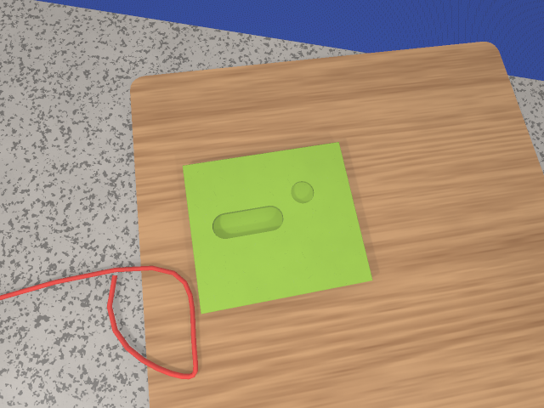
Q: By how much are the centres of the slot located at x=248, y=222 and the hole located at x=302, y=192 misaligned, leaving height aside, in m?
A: About 0.059 metres
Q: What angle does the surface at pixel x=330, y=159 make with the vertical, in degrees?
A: About 90 degrees
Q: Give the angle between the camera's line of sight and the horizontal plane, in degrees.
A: About 77 degrees
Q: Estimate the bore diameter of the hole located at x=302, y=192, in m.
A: About 0.022 metres
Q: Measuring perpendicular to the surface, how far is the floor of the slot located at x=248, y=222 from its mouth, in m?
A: About 0.006 metres
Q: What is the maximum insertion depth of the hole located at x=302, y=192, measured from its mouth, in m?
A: About 0.003 metres
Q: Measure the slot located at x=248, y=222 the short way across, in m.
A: About 0.024 metres
